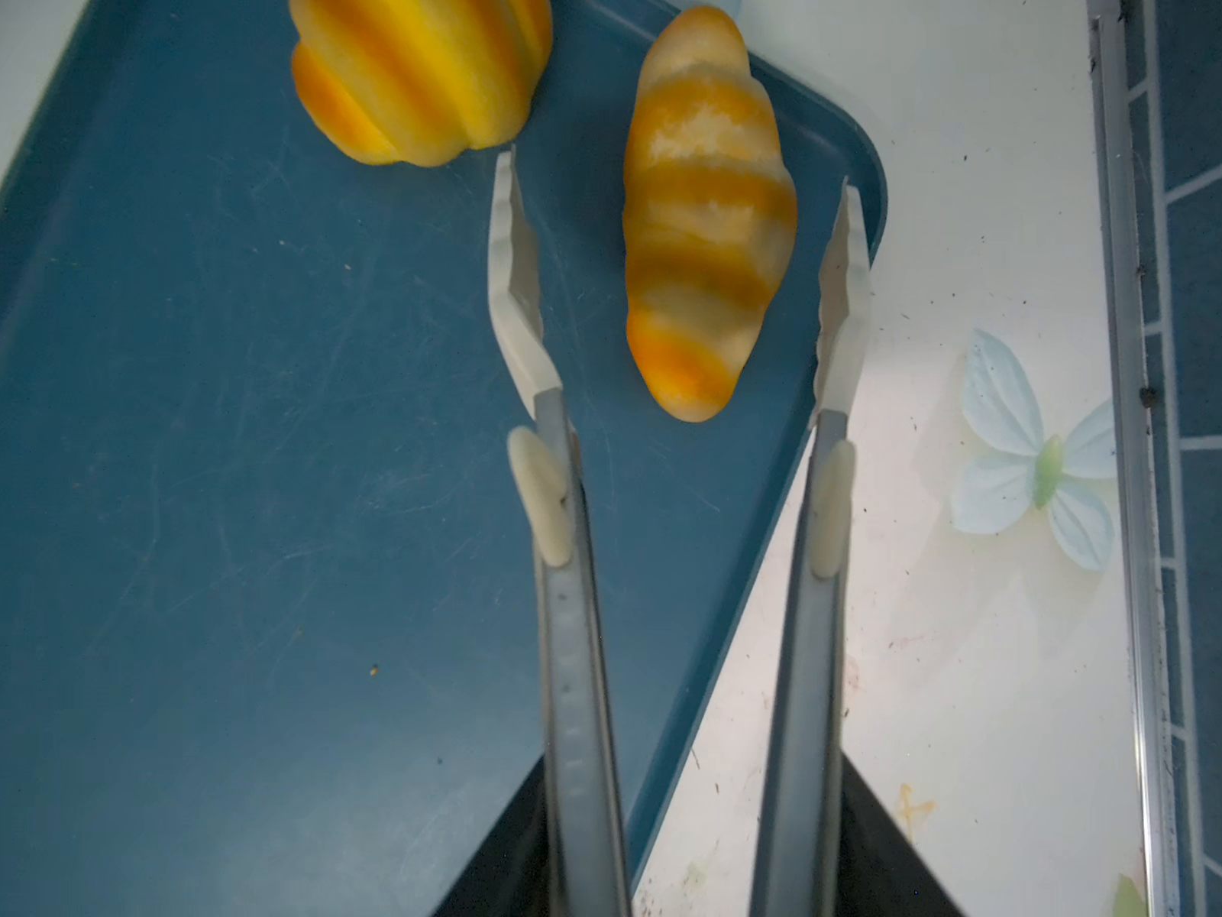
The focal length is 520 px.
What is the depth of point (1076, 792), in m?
0.241
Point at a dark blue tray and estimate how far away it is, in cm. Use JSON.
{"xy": [231, 517], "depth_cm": 17.8}
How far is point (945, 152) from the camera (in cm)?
22.7
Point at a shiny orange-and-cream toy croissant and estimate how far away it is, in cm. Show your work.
Pixel: (709, 186)
Endpoints: (624, 214), (796, 214)
Size in pixels = 796 - 624 = 172 px
Actual size: about 5.5 cm
Distance from the camera = focal length * actual size / size in pixels = 520 * 5.5 / 172 = 16.6 cm
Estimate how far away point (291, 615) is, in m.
0.181
